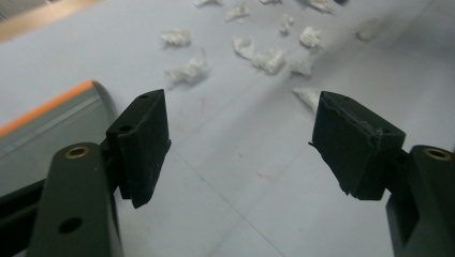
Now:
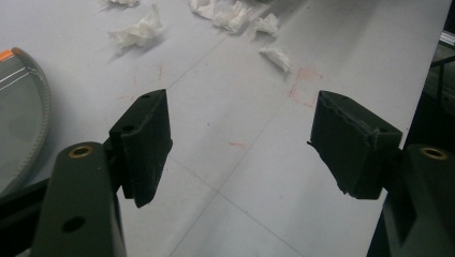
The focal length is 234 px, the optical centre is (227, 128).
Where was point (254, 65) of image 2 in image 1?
[286, 104]
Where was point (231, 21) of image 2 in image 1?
[268, 63]
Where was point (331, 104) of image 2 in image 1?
on the gripper
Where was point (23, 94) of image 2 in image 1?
[96, 118]
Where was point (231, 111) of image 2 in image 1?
[261, 145]
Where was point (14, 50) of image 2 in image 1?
[93, 81]
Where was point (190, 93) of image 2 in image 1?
[227, 126]
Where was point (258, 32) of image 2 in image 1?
[292, 73]
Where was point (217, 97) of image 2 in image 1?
[250, 131]
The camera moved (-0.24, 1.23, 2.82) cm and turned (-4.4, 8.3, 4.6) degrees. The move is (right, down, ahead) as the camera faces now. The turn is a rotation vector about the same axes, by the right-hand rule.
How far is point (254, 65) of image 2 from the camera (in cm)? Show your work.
Match in image 1: (286, 104)
Lens distortion: small
With the camera's turn undone = (286, 104) rotated by (4.4, -8.3, -4.6) degrees = (249, 83)
Disparity in y = 83 - 65 = 18 px
Pixels from centre = 83 - 128 = -45 px
Depth = (focal length * move down - pixels from centre * move ahead) / disparity = (234 * 1.23 - (-45) * 2.82) / 18 = (287.82 - (-126.9)) / 18 = 414.72 / 18 = 23.0 cm
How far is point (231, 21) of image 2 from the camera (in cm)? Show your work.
Match in image 1: (268, 63)
Lens distortion: small
With the camera's turn undone = (268, 63) rotated by (4.4, -8.3, -4.6) degrees = (228, 42)
Disparity in y = 42 - 21 = 21 px
Pixels from centre = 42 - 128 = -86 px
Depth = (focal length * move down - pixels from centre * move ahead) / disparity = (234 * 1.23 - (-86) * 2.82) / 21 = (287.82 - (-242.52)) / 21 = 530.34 / 21 = 25.3 cm
